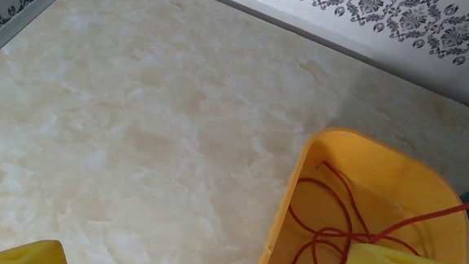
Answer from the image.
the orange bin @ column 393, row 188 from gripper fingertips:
319 millimetres.
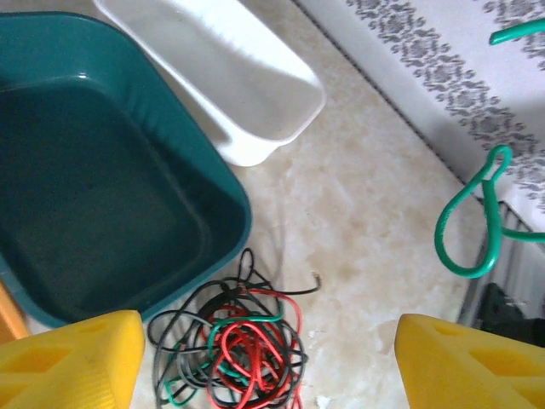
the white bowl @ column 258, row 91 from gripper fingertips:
386 millimetres.
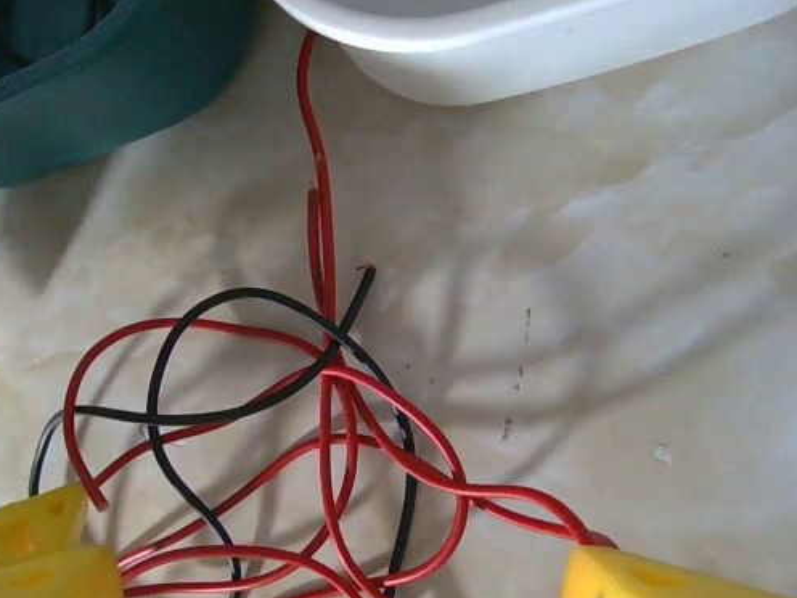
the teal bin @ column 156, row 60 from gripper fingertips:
140 millimetres.
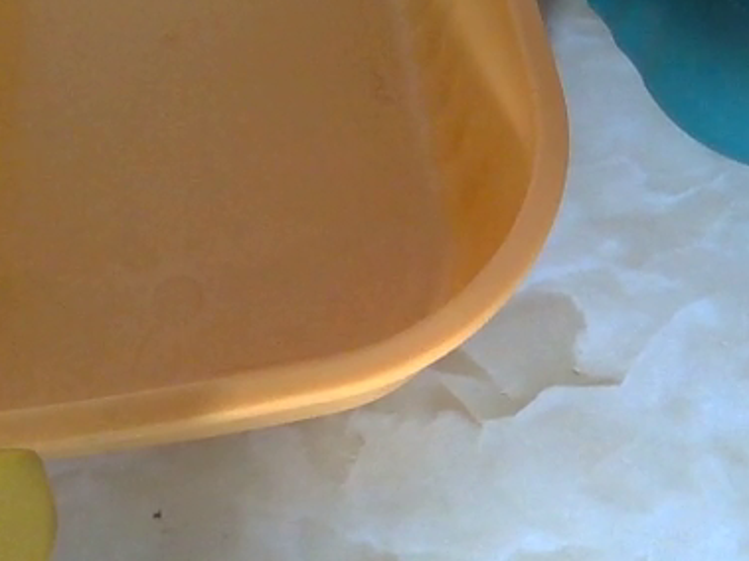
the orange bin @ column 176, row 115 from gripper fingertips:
143 millimetres.
